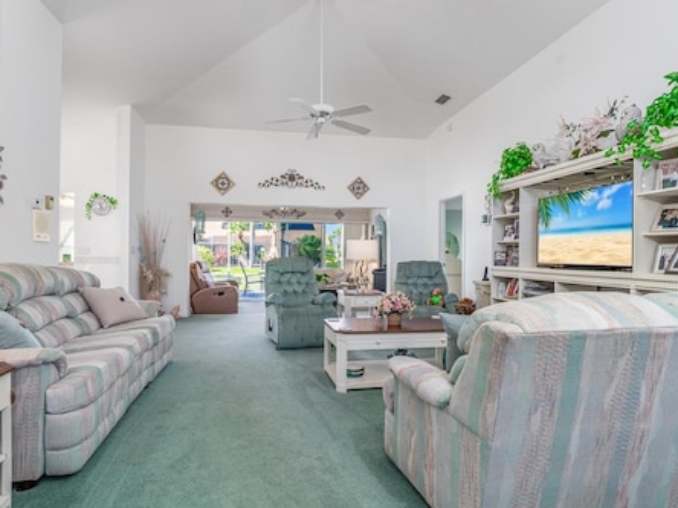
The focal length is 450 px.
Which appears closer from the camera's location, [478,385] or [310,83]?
[478,385]

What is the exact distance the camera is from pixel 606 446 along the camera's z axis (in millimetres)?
1557

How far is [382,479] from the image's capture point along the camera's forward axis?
7.21 feet

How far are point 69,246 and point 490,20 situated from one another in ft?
24.1

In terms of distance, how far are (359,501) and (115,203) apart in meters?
6.62

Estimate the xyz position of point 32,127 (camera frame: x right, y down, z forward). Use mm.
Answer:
(-2668, -1105, 3852)

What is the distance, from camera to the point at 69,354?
110 inches

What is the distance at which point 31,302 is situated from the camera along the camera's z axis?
3.12 m

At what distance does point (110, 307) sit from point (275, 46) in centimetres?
412

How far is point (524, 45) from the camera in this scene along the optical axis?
16.8 feet

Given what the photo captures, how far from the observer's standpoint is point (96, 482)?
7.00 ft

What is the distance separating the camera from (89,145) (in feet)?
24.3

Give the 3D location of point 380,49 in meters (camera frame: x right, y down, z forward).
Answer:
(0.57, -2.79, 6.13)

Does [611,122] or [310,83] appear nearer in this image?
[611,122]

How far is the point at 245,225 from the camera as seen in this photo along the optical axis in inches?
465

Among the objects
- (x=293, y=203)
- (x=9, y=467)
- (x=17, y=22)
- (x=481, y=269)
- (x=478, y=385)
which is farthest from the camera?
(x=293, y=203)

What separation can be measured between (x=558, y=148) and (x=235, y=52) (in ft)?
14.1

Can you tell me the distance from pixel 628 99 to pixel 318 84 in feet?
13.6

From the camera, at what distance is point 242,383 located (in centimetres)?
377

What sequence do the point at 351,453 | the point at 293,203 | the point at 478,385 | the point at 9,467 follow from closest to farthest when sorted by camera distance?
the point at 478,385
the point at 9,467
the point at 351,453
the point at 293,203

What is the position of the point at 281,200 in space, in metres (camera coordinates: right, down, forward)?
(-1.03, -0.96, 8.03)

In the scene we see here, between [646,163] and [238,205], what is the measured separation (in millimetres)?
6198

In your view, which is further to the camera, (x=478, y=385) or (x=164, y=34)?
(x=164, y=34)
